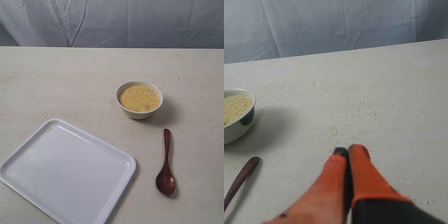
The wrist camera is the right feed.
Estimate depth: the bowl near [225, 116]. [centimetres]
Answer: 39.7 centimetres
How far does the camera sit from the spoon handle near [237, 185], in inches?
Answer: 12.8 inches
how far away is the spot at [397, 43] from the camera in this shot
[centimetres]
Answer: 76.1 centimetres
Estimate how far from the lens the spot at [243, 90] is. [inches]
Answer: 17.3 inches
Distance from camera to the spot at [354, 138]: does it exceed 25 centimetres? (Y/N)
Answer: Y
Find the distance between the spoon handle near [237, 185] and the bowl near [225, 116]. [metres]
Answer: 0.127 metres
